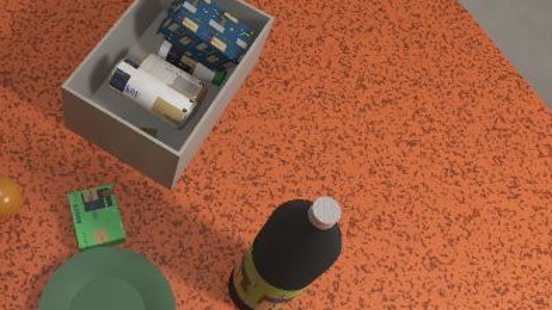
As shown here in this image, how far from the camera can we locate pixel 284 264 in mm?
712

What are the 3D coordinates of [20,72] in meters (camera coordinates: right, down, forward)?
(-0.422, -0.137, 0.987)

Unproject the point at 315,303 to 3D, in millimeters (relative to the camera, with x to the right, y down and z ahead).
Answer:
(53, 216, 947)

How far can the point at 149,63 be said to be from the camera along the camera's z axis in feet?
3.170

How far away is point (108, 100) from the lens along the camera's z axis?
1003 mm

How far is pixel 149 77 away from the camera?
917 mm

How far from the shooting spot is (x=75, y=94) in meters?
0.862

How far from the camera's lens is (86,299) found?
2.808ft

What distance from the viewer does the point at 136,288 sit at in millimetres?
881

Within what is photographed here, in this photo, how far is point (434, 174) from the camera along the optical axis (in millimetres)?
1101
